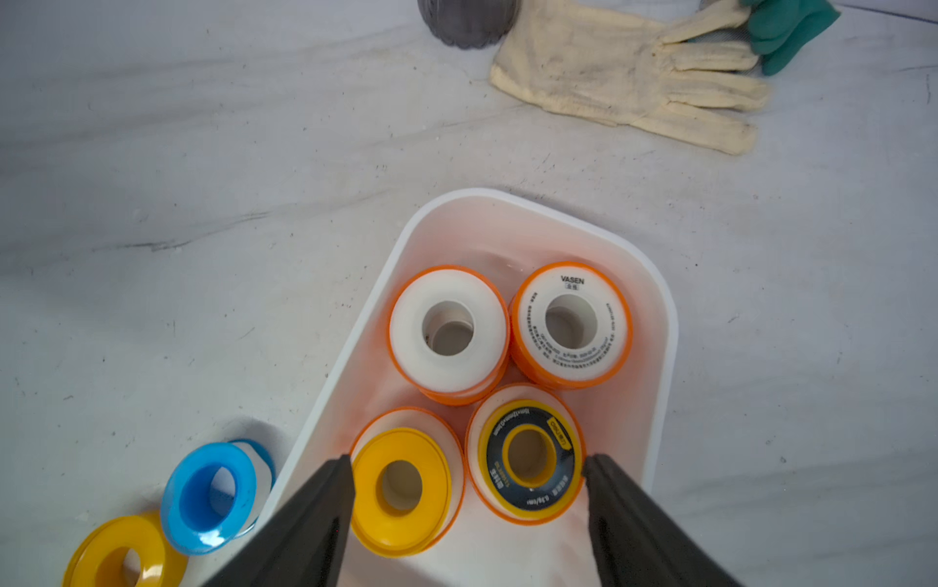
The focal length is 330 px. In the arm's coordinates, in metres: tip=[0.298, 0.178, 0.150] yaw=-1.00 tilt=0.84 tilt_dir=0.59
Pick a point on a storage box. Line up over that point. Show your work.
Storage box: at (477, 193)
Spot straight below the gripper: (467, 450)
Offset right in the picture ≈ 0.006 m
Offset up in the picture ≈ 0.140 m
Picture right, in the arm's axes = (cos(yaw), sin(yaw)) = (cos(-1.00), sin(-1.00)) = (0.540, -0.841)
Picture up, in the arm's axes = (-sin(yaw), cos(yaw)) = (0.841, 0.540)
Move = offset right × picture right + offset up × picture up = 0.006 × (0.540, -0.841) + 0.140 × (0.841, 0.540) = (0.121, 0.071) m
Goal = tip + move = (0.298, 0.178) + (0.121, 0.071) = (0.419, 0.249) m
Length of the move = √(0.121² + 0.071²) = 0.140 m
Lined up already (within 0.02 m)? 0.140 ≥ 0.02, so no
